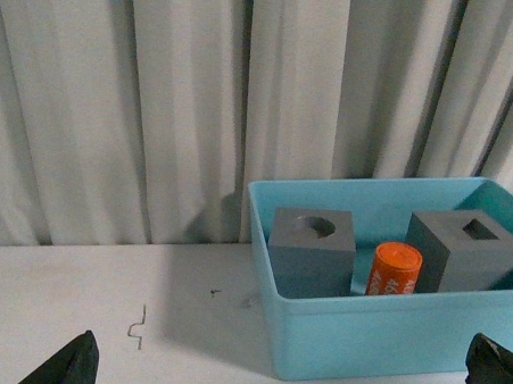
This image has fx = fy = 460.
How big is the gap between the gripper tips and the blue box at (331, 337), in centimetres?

The fingertips are 30.6 centimetres from the blue box at (331, 337).

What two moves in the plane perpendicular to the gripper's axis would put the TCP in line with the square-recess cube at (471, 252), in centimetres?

The sideways and vertical offset from the gripper's axis to the square-recess cube at (471, 252) is 24.0 centimetres right and 17.4 centimetres down.

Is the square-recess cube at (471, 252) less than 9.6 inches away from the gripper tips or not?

No

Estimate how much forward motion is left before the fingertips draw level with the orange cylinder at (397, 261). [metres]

Something like 0.286 metres.

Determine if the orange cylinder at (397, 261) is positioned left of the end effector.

No

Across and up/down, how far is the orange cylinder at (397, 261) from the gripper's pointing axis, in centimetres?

The alignment correction needed for the orange cylinder at (397, 261) in the gripper frame is 14.9 centimetres right and 16.1 centimetres down.

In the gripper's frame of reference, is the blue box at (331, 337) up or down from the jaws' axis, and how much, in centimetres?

The gripper's vertical error to the blue box at (331, 337), expressed in its own frame, is 19.7 centimetres down.

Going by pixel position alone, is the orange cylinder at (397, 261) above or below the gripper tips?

In the image, the orange cylinder at (397, 261) is above the gripper tips.

